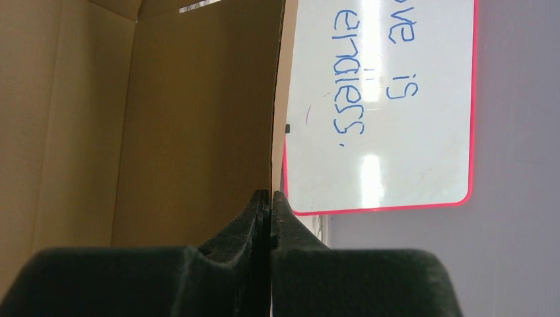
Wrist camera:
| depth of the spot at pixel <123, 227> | 0.266 m. |
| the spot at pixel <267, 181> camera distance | 0.183 m. |
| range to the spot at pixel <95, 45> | 0.249 m. |
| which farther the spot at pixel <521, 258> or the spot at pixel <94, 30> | The spot at pixel <521, 258>. |
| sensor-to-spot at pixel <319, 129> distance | 0.430 m. |
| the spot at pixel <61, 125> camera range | 0.233 m. |
